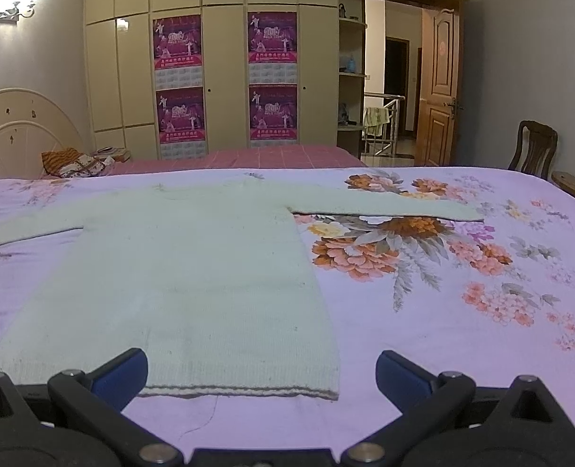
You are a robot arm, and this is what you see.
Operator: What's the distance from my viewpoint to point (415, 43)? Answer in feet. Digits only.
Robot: 18.5
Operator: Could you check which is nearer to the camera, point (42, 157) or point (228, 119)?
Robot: point (42, 157)
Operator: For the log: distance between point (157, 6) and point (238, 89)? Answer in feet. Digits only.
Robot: 3.3
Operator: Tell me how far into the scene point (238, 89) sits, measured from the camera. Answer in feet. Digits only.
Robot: 8.7
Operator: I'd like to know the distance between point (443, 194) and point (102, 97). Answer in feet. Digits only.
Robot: 9.0
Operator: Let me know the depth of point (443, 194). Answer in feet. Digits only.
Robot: 2.3
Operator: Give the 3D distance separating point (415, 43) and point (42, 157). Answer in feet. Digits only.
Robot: 20.7
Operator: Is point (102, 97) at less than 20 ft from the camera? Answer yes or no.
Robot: yes
